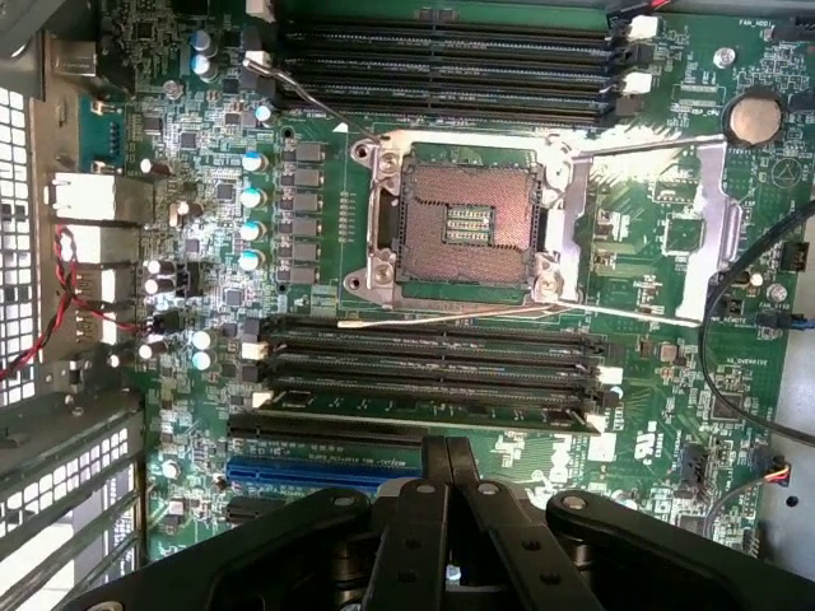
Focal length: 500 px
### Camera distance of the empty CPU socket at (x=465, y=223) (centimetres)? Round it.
21 centimetres

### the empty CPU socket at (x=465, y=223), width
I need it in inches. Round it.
2 inches

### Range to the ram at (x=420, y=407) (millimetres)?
214 millimetres

